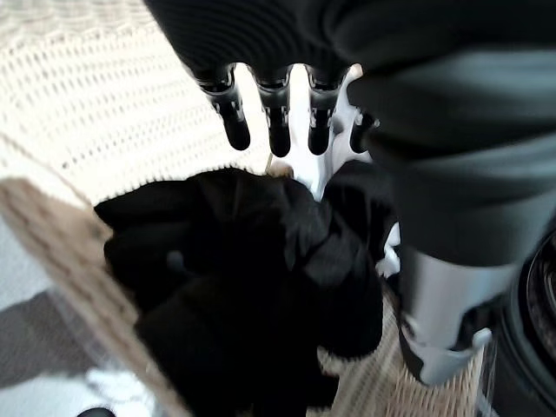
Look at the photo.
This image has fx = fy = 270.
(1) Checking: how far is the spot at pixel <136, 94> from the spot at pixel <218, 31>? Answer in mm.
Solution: 202 mm.
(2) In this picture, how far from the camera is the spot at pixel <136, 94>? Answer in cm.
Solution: 23.0 cm.
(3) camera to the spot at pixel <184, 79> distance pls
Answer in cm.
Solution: 25.3 cm.
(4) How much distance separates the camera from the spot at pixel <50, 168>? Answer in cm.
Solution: 19.3 cm.
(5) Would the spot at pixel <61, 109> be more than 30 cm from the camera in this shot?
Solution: No.
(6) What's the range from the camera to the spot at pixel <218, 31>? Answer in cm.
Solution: 7.0 cm.
